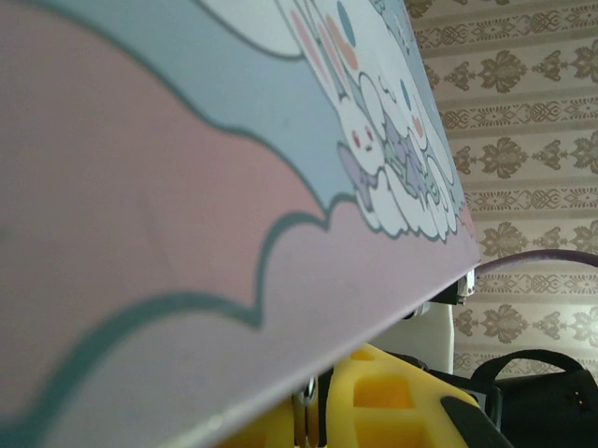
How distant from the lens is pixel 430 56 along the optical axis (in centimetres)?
62.0

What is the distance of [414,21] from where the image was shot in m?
0.622

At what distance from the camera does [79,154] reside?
1.46 inches

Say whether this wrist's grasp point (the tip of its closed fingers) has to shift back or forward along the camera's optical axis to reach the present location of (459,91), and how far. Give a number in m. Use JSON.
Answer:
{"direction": "forward", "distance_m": 0.518}

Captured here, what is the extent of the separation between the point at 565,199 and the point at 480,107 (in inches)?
7.95

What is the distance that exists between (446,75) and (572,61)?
0.615 feet

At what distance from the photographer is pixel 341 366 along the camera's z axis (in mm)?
75

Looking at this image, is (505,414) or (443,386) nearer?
(443,386)

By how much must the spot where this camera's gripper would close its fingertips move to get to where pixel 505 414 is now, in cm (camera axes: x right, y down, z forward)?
(11.4, 7.4, 11.1)

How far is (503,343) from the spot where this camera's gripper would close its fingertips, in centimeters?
65.1

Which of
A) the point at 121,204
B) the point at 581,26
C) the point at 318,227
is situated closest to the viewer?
the point at 121,204

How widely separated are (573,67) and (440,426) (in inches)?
28.03

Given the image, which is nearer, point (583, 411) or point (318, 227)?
point (318, 227)

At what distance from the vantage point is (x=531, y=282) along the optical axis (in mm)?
603

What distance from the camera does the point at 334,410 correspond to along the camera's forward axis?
61 millimetres

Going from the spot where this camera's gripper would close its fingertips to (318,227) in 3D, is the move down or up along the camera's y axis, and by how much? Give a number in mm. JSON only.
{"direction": "up", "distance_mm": 34}

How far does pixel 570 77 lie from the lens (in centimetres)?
57.1

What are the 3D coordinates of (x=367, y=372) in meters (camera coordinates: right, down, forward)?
(0.013, 0.030, 0.073)

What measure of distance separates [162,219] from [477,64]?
2.275ft

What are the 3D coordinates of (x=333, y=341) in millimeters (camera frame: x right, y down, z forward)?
(5, 19, 59)

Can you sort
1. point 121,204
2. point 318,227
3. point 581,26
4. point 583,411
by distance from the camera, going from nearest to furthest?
1. point 121,204
2. point 318,227
3. point 583,411
4. point 581,26

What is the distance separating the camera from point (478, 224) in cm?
61.8

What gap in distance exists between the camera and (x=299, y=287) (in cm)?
5.7

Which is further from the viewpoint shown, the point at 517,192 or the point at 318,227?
the point at 517,192

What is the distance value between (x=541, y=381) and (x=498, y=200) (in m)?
0.459

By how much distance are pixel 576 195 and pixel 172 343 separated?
0.709 m

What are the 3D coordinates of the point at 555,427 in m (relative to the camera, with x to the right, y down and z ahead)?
(0.137, 0.110, 0.196)
